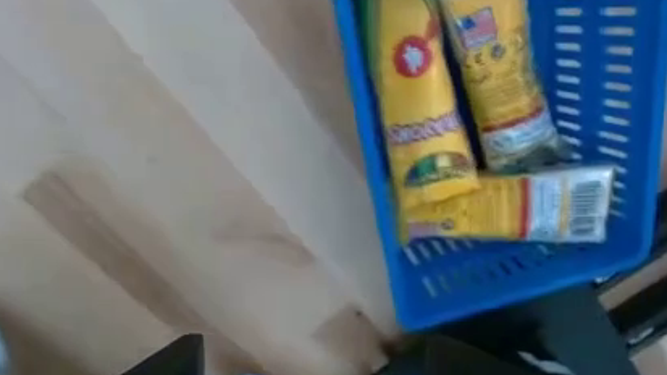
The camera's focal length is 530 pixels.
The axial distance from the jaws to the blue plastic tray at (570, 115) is 15 centimetres.
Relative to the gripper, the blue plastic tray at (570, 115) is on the right.
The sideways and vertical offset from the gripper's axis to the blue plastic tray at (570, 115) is 12 centimetres right and 4 centimetres up.
